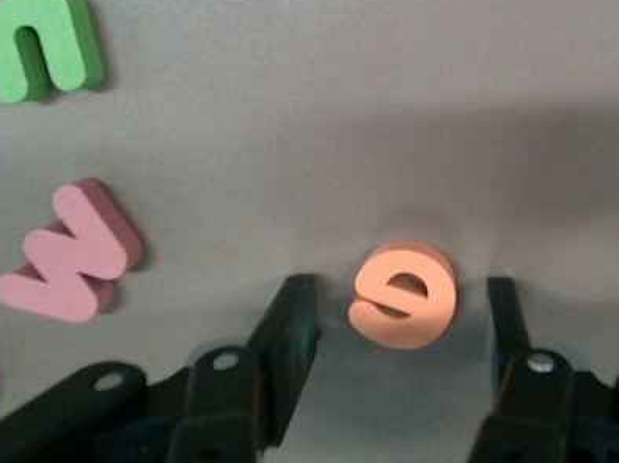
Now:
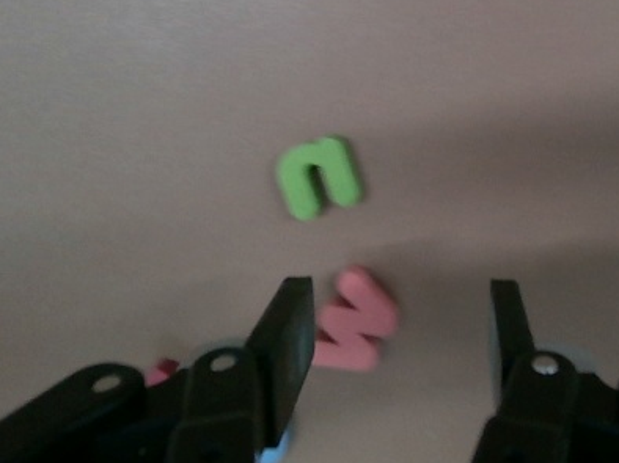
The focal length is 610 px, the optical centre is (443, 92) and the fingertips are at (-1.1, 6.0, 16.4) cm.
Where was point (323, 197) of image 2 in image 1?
[42, 75]
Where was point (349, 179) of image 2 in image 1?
[80, 54]
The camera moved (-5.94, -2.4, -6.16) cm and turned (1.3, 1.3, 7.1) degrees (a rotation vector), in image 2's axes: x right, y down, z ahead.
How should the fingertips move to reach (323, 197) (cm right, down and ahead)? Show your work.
Match in image 1: (42, 75)
Lens distortion: small
Corrected for the turn = (42, 75) rotated by (-1.3, -1.3, -7.1) degrees = (24, 140)
Parallax in x = 24 − 323 = -299 px
Pixels from centre = 24 − 443 = -419 px
Depth = (focal length × move right − pixels from centre × move ahead) ÷ parallax = (610 × (-5.94) − (-419) × (-6.16)) ÷ (-299) = (-3623.4 − 2581.04) ÷ (-299) = -6204.44 ÷ (-299) = 20.8 cm
Right of the camera = (x − centre x) × depth ÷ focal length = (323 − 443) × 20.8 ÷ 610 = -4.1 cm
Down from the camera = (y − centre y) × depth ÷ focal length = (197 − 92) × 20.8 ÷ 610 = 3.6 cm
From the fingertips = (right, down, depth) − fingertips = (-4.1, 3.6, 20.8) − (-1.1, 6.0, 16.4) = (-3.0, -2.4, 4.4) cm
Would closing now pinch that exact spot? no
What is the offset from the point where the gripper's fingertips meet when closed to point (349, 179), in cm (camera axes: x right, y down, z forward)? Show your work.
Match in image 1: (80, 54)
Lens distortion: small
Corrected for the turn = (80, 54) rotated by (-1.3, -1.3, -7.1) degrees = (60, 114)
Parallax in x = 60 − 349 = -289 px
Pixels from centre = 60 − 443 = -383 px
Depth = (focal length × move right − pixels from centre × move ahead) ÷ parallax = (610 × (-5.94) − (-383) × (-6.16)) ÷ (-289) = (-3623.4 − 2359.28) ÷ (-289) = -5982.68 ÷ (-289) = 20.7 cm
Right of the camera = (x − centre x) × depth ÷ focal length = (349 − 443) × 20.7 ÷ 610 = -3.2 cm
Down from the camera = (y − centre y) × depth ÷ focal length = (179 − 92) × 20.7 ÷ 610 = 3.0 cm
From the fingertips = (right, down, depth) − fingertips = (-3.2, 3.0, 20.7) − (-1.1, 6.0, 16.4) = (-2.1, -3.0, 4.3) cm
Would closing now pinch that exact spot? no
